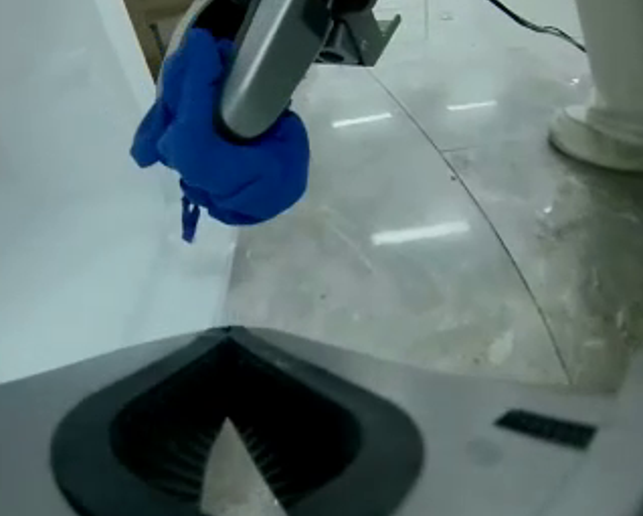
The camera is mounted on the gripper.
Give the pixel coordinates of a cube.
This image doesn't seem to have a cube in it.
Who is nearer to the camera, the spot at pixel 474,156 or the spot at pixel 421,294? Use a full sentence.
Measured from the camera, the closer of the spot at pixel 474,156 and the spot at pixel 421,294 is the spot at pixel 421,294.
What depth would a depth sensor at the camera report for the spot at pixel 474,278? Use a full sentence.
The spot at pixel 474,278 lies at roughly 281 mm from the camera.
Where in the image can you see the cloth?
223,148
